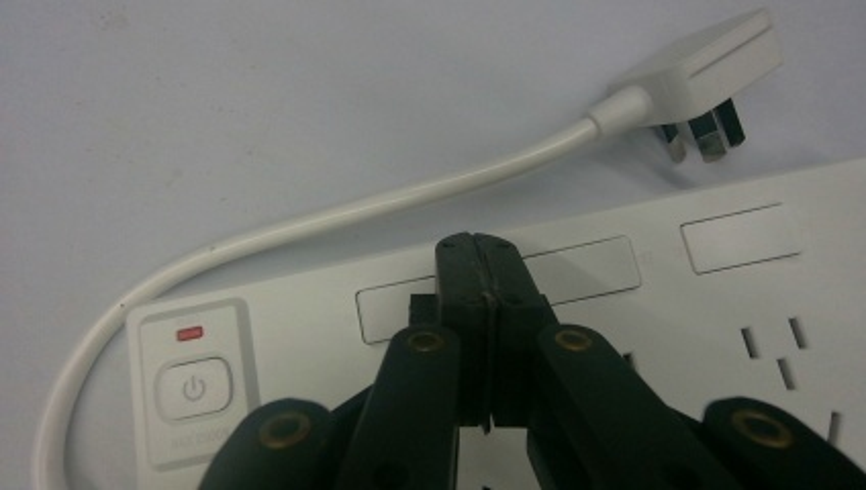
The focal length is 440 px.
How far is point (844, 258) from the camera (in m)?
0.112
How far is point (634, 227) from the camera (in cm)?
11.6
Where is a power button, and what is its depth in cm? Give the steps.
Location: (193, 384)
Edge pixels: (157, 396), (229, 382)
Size in the image = sqrt((229 - 157)^2 + (396 - 382)^2) = 73 px
Physical size ≈ 1.9 cm
Depth = focal length * physical size / size in the image = 440 * 1.9 / 73 = 11.5 cm
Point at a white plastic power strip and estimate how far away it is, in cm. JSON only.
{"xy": [713, 274], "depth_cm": 11.3}
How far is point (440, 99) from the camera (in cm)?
15.3
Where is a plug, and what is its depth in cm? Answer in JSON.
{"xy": [689, 78], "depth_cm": 11.2}
